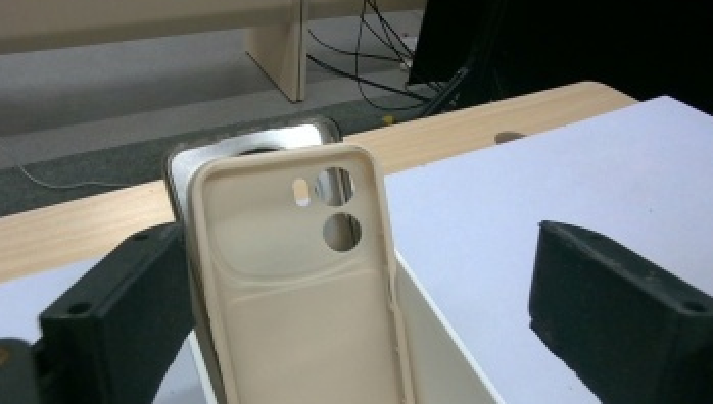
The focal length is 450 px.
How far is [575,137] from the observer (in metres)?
0.49

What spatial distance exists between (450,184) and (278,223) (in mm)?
247

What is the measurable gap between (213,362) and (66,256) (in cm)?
21.4

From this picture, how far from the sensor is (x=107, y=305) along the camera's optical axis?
6.4 cm

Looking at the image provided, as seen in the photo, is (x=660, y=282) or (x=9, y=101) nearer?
(x=660, y=282)

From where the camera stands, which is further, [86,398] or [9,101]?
[9,101]

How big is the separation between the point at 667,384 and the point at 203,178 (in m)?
0.16

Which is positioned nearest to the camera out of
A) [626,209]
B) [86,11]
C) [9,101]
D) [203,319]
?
[203,319]

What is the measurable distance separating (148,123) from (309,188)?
1645mm

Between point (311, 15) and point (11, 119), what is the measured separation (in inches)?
46.45

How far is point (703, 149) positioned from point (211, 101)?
164.8 cm

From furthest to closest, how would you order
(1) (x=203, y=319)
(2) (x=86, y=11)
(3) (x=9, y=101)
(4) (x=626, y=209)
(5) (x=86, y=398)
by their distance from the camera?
(3) (x=9, y=101) → (2) (x=86, y=11) → (4) (x=626, y=209) → (1) (x=203, y=319) → (5) (x=86, y=398)

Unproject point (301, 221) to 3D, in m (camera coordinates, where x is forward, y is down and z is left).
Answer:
(0.197, 0.009, 0.025)

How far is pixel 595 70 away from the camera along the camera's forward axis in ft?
4.02

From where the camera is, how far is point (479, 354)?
0.28 meters

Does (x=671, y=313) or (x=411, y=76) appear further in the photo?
(x=411, y=76)

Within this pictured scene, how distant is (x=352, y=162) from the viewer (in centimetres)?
20.1

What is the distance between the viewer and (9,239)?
1.082 feet

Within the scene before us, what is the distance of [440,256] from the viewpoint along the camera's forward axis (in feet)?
1.11

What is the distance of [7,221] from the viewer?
0.34 metres

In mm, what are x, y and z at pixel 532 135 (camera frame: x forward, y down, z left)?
(491, -71, -188)

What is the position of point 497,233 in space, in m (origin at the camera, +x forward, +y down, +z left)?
(0.366, 0.026, -0.113)

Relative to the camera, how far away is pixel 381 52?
2197 mm
